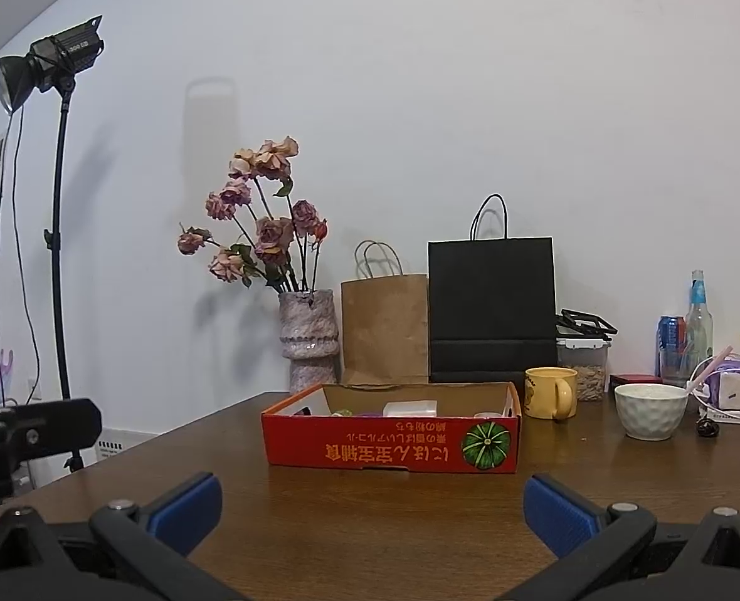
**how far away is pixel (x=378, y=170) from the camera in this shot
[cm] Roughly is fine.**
about 108cm

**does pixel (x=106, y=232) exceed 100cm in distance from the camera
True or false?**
true

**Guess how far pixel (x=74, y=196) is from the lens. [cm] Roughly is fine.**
about 141cm

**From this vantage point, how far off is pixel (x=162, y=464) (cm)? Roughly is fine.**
about 59cm

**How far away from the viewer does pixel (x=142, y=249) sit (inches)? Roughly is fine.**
about 51in

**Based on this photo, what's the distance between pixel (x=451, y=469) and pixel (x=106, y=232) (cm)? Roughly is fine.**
about 135cm

